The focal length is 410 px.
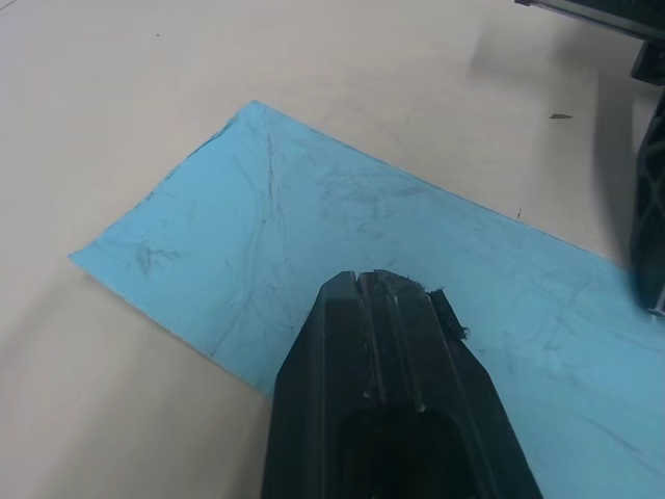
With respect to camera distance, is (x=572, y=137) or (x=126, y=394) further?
(x=572, y=137)

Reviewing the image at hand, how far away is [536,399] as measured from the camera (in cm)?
8.4

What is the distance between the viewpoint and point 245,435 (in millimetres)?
82

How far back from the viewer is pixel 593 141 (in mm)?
128

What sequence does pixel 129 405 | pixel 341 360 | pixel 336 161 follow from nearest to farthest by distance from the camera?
1. pixel 341 360
2. pixel 129 405
3. pixel 336 161

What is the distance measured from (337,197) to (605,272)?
71 millimetres

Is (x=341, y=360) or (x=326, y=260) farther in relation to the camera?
(x=326, y=260)

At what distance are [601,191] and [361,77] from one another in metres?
0.087

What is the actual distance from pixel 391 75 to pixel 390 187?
0.178 ft

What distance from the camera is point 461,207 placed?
115 millimetres

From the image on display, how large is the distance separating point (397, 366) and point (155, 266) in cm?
6.8

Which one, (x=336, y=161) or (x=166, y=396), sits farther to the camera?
(x=336, y=161)

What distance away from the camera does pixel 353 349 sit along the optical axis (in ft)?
0.209

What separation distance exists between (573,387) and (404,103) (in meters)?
0.099

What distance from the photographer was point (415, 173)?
122 millimetres

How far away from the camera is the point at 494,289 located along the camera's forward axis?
0.327 feet

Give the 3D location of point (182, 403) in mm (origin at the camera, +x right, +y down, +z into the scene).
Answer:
(-32, 32, 85)

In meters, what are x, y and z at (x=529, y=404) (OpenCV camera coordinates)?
(0.041, 0.032, 0.084)

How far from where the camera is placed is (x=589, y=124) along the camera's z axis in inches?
5.24

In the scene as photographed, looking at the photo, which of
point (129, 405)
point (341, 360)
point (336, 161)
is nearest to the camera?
point (341, 360)

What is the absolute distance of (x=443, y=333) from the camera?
68mm

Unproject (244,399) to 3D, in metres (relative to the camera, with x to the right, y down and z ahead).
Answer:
(-0.018, 0.031, 0.085)
